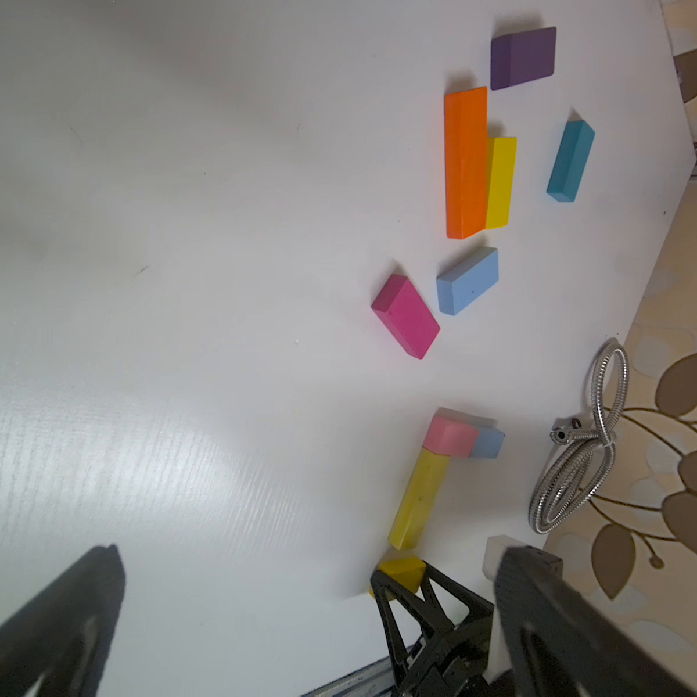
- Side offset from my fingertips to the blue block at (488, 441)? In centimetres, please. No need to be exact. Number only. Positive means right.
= 18
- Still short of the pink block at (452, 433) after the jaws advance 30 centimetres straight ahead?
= nope
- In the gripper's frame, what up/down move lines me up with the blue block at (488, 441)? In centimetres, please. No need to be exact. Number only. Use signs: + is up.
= -17
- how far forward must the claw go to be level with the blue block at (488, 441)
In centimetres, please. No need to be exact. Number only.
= 25
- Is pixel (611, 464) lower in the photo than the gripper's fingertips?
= nope
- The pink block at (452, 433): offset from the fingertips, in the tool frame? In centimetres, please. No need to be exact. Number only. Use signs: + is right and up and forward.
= [13, -13, 21]
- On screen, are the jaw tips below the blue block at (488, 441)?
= yep
